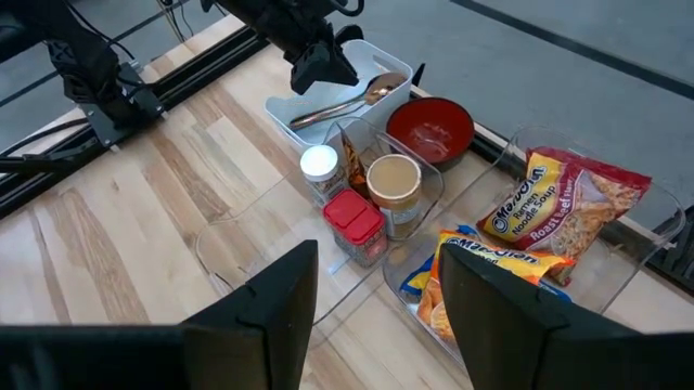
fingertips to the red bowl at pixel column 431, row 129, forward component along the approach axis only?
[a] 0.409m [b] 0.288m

a

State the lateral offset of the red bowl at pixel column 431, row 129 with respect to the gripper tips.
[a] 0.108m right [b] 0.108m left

a

